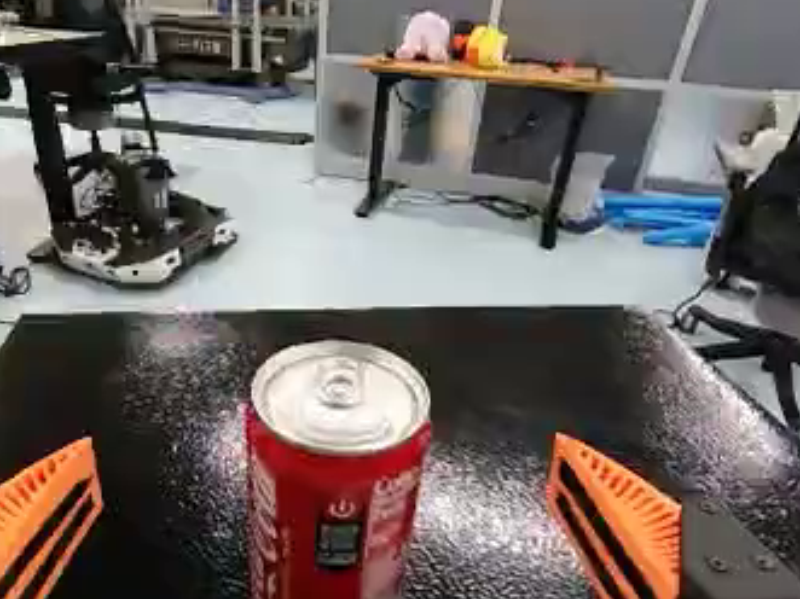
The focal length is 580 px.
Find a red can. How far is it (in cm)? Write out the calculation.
Pixel: (339, 406)
Endpoints: (250, 501), (414, 501)
Size in the image = 414 - 250 = 164 px
Real size ≈ 5.2 cm
Distance = focal length · real size / size in the image = 580 · 5.2 / 164 = 18.4 cm
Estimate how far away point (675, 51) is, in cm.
258.3
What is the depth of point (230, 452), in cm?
29.5
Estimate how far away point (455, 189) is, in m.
3.14
